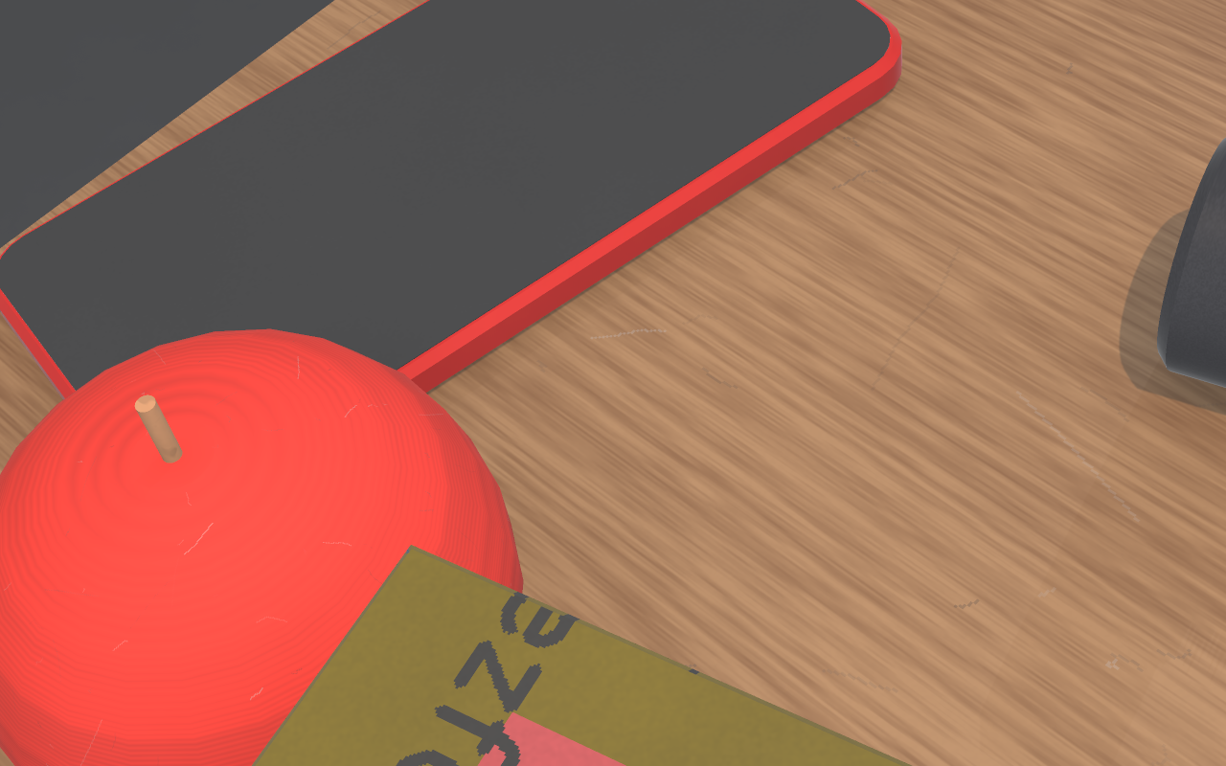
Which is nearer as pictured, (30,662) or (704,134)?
(30,662)

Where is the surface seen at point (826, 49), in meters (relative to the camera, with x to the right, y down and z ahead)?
(0.038, -0.059, 0.350)

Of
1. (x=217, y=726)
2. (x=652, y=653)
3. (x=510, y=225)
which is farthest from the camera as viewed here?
(x=510, y=225)

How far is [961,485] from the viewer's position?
0.985ft

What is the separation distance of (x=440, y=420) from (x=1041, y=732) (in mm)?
94

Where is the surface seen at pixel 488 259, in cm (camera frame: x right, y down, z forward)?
(-2.1, -2.1, 33.1)

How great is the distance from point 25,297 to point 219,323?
0.04m

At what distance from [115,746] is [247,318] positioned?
0.11 metres

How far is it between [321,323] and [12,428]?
0.06m

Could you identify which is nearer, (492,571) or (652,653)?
(652,653)

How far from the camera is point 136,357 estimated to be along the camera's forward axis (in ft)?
0.84

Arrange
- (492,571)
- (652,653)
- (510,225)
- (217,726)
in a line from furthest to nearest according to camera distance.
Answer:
1. (510,225)
2. (492,571)
3. (217,726)
4. (652,653)

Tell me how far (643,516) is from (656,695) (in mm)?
111

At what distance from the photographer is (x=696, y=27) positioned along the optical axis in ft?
1.18

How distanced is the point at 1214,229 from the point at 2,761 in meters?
0.19

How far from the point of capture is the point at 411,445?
0.25 meters

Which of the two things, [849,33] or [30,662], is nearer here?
[30,662]

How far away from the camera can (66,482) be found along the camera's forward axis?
0.24 meters

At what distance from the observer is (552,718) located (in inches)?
7.63

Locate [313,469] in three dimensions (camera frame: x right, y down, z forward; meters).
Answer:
(-0.036, 0.010, 0.238)

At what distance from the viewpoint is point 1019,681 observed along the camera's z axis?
0.915 ft

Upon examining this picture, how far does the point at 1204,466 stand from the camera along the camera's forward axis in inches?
11.67

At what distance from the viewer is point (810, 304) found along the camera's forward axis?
1.069ft
